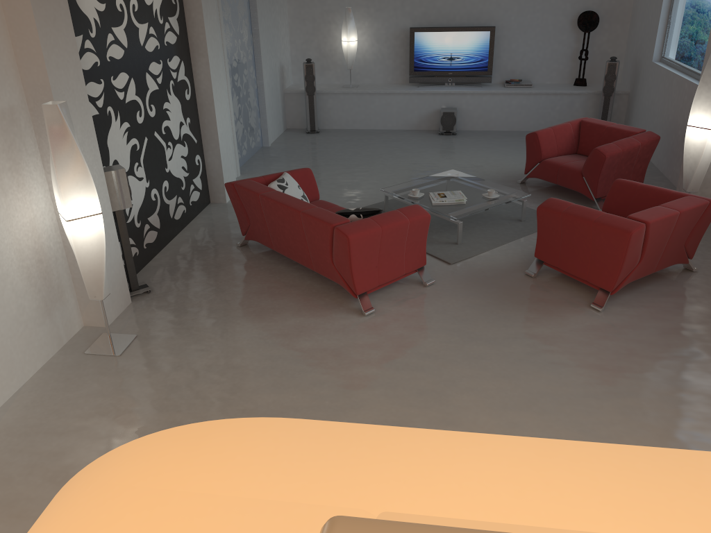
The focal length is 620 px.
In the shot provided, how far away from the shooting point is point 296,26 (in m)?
10.4

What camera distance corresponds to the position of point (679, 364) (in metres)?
4.19

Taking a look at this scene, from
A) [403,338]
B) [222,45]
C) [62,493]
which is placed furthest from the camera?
[222,45]

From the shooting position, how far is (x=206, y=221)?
6.78 metres

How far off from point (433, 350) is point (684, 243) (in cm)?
240

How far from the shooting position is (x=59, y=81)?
410cm

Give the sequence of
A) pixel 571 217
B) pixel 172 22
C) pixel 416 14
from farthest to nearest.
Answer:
pixel 416 14, pixel 172 22, pixel 571 217

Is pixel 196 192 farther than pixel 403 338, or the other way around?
pixel 196 192

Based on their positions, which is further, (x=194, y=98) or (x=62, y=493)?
(x=194, y=98)

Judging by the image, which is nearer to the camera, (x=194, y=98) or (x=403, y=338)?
(x=403, y=338)

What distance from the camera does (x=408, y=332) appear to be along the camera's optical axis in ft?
15.2

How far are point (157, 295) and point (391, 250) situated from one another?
2043mm

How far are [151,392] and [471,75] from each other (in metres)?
8.18

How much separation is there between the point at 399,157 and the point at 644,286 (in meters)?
4.43

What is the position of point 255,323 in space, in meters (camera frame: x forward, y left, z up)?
(4.82, 0.78, -0.44)

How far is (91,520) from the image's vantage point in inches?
40.9

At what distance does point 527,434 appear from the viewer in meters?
3.61

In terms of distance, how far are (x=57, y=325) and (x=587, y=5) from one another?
8971 mm

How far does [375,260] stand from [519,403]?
64.0 inches

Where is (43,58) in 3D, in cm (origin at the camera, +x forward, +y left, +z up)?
(394, 200, 133)

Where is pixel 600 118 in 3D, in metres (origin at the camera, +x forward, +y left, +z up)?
(9.48, -3.78, 2.28)

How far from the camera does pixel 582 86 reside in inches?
391

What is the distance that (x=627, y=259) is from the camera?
466cm
